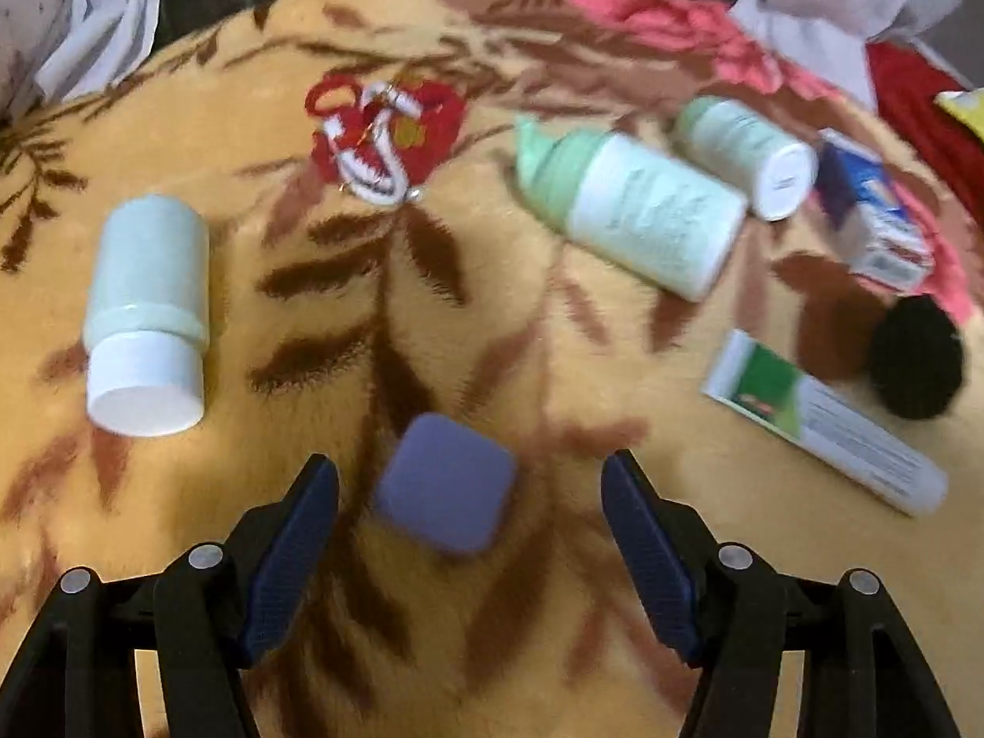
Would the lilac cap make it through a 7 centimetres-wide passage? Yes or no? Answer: Yes.
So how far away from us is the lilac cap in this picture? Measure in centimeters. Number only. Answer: 11.5
